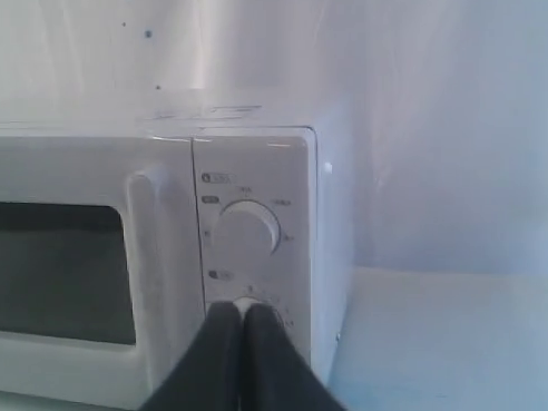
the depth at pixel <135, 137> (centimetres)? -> 38.3 centimetres
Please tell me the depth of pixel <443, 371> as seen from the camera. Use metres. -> 0.530 metres
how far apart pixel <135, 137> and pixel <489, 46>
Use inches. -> 19.7 inches
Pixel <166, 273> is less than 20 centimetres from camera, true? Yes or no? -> no
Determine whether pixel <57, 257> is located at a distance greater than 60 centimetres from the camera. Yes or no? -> no
